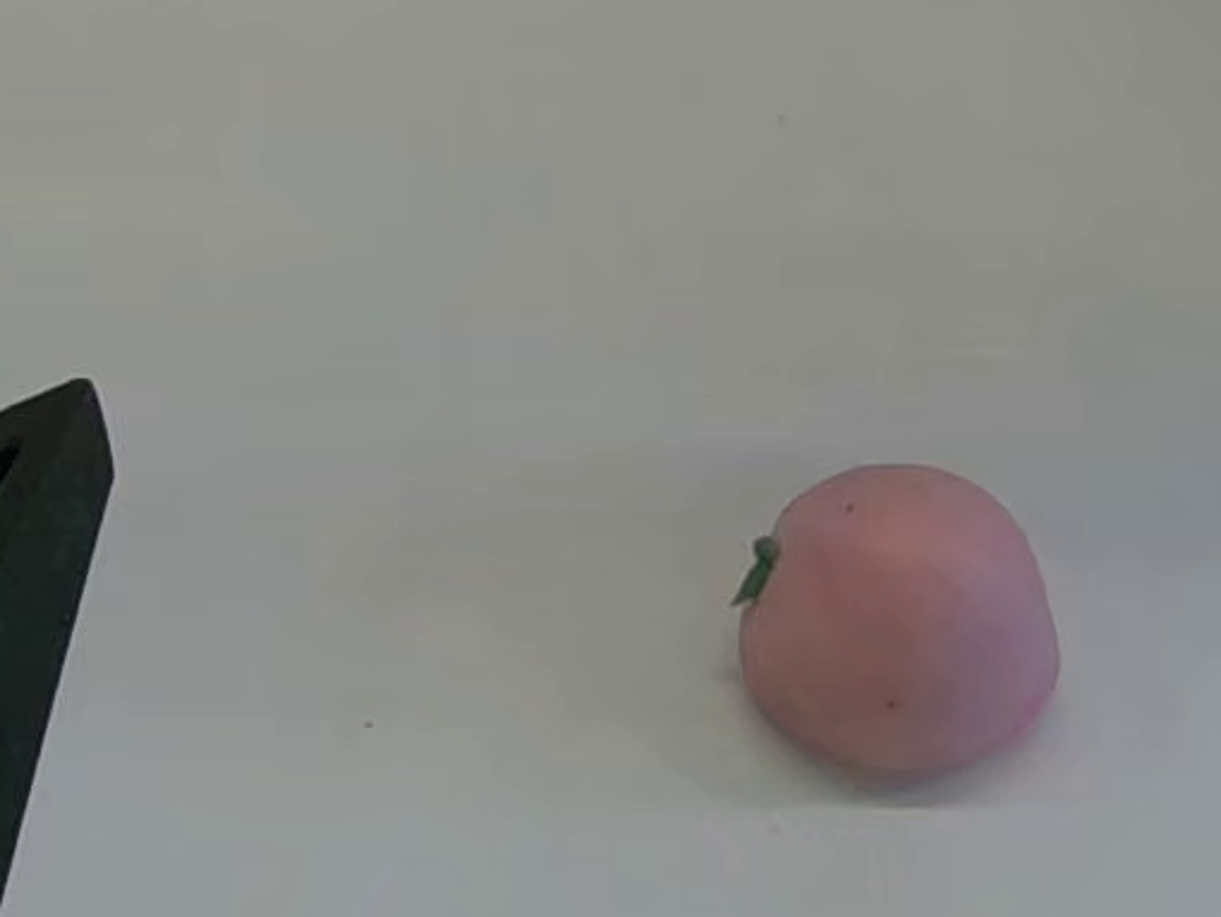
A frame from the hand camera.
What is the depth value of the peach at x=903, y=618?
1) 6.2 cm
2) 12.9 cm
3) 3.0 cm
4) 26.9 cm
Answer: 4)
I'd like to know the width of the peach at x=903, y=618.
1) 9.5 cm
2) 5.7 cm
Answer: 2)
